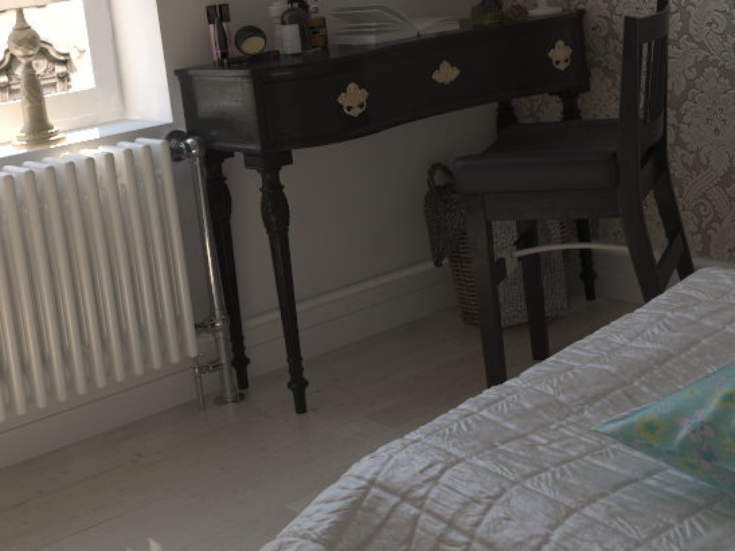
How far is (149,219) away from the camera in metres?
2.73

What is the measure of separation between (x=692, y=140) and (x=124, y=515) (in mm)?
1677

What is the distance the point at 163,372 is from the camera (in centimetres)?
297

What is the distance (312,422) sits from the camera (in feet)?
9.20

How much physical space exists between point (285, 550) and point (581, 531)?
0.36 metres

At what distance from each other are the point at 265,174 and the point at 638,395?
57.1 inches

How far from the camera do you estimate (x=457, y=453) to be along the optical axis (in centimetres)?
132

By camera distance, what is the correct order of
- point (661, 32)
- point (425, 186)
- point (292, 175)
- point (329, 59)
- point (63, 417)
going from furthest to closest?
point (425, 186)
point (292, 175)
point (63, 417)
point (329, 59)
point (661, 32)

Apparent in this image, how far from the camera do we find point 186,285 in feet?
9.17

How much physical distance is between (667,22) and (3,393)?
1634mm

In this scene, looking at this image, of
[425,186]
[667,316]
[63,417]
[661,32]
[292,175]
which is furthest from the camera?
[425,186]

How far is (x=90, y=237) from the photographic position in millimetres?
2671

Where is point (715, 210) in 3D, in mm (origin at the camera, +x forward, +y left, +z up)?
(3086, -886, 170)

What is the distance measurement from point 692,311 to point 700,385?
409mm

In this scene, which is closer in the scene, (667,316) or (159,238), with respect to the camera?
(667,316)

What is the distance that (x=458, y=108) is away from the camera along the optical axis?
2958mm

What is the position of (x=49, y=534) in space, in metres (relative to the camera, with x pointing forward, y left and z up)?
(2.41, 0.63, -0.50)

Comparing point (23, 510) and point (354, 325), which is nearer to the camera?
point (23, 510)

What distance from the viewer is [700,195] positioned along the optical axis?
3107 millimetres

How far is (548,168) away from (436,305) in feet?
3.56

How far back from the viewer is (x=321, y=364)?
10.4 ft

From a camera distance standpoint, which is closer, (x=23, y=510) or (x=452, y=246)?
(x=23, y=510)

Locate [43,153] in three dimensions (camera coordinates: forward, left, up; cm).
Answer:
(270, 75, 28)
